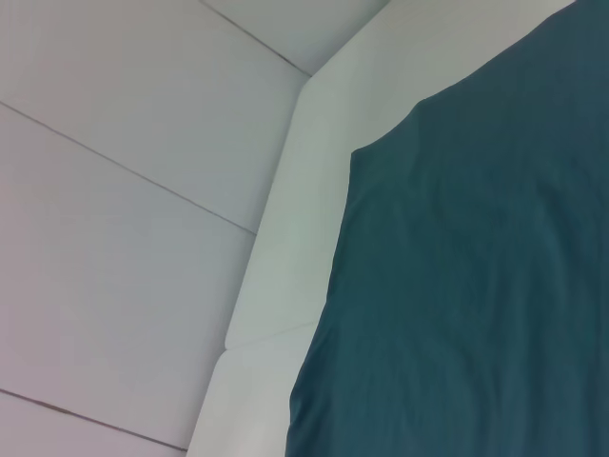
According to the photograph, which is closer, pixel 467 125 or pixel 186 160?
pixel 467 125

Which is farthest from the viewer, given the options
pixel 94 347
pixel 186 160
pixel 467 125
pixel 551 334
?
pixel 186 160

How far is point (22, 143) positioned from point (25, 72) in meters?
0.12

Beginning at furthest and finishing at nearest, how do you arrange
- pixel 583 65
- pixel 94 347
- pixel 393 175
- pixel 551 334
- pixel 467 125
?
pixel 94 347 > pixel 393 175 > pixel 467 125 > pixel 583 65 > pixel 551 334

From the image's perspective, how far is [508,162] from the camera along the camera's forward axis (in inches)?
21.21

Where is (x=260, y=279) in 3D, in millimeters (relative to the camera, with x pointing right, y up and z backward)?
(-80, -78, -924)

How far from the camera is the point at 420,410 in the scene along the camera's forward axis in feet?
1.61

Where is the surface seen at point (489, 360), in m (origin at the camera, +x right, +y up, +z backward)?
(0.139, -0.101, -0.450)

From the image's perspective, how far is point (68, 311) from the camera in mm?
841

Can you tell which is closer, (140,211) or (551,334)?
(551,334)

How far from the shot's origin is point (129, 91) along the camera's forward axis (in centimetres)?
99.2

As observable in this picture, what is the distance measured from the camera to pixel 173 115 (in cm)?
102.5

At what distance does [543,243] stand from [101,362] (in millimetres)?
647

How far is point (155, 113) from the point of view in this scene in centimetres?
100.8

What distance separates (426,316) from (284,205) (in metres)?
0.48

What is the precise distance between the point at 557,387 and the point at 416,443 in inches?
5.35

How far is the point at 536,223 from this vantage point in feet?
1.56

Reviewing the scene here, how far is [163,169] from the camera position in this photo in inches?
38.91

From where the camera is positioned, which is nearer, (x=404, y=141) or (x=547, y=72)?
(x=547, y=72)

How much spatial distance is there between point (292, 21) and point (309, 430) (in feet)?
2.53

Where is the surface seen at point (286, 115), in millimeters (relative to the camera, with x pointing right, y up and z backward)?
(-47, 231, -1160)

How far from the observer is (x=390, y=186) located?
0.70m

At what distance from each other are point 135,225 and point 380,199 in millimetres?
432
